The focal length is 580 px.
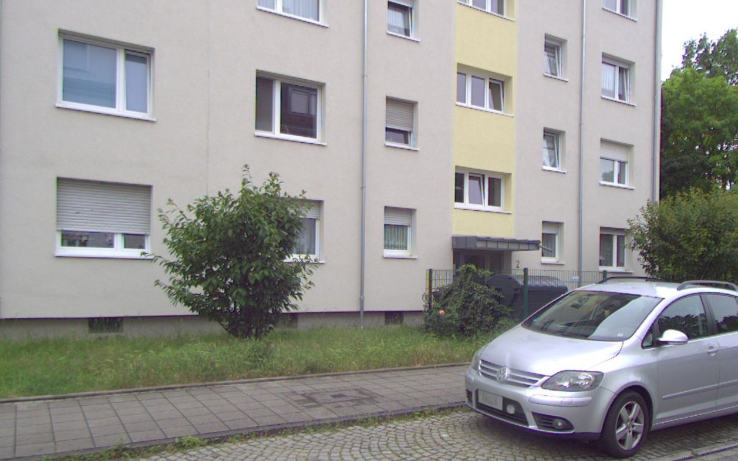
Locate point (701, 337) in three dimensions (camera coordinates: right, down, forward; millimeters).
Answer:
(3523, 1091, 6111)

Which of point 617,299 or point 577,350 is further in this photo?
point 617,299

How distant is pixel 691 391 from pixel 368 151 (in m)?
10.1

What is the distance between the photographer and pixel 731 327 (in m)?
6.48

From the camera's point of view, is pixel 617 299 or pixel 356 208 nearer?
pixel 617 299

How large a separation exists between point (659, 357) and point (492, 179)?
12.3 metres

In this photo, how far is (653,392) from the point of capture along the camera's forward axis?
18.4 feet

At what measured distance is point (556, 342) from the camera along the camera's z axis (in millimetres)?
5610

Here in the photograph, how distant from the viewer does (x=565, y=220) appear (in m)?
18.4

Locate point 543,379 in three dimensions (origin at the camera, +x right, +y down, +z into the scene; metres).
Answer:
(1.62, 1.33, 5.30)

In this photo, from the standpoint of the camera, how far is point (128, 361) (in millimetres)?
7260

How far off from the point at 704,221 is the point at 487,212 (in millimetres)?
5802

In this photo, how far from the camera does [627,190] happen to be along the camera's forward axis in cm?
2011

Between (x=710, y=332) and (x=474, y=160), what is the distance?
35.1 ft

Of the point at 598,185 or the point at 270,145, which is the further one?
the point at 598,185

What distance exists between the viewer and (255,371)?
302 inches

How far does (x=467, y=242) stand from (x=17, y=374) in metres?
11.7

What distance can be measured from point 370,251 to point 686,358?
9.34 m

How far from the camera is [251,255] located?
10.1m

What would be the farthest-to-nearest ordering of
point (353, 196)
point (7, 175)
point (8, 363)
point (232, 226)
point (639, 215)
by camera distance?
1. point (639, 215)
2. point (353, 196)
3. point (7, 175)
4. point (232, 226)
5. point (8, 363)

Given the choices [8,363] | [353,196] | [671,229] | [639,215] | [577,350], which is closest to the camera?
[577,350]

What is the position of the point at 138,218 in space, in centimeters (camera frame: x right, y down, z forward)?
(-477, -24, 1196)

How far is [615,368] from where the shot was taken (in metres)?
5.30
